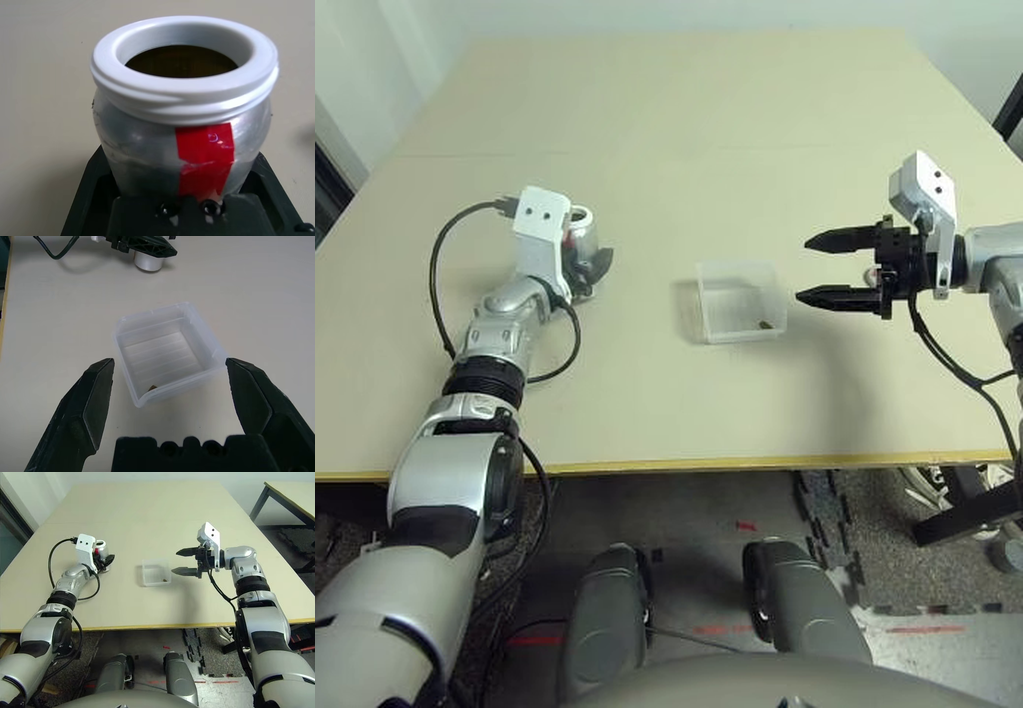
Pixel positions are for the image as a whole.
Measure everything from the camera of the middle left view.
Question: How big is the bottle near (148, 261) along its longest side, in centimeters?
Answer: 4.9 centimetres

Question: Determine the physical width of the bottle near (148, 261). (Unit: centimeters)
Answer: 2.5 centimetres

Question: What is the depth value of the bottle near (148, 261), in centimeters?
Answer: 32.1 centimetres

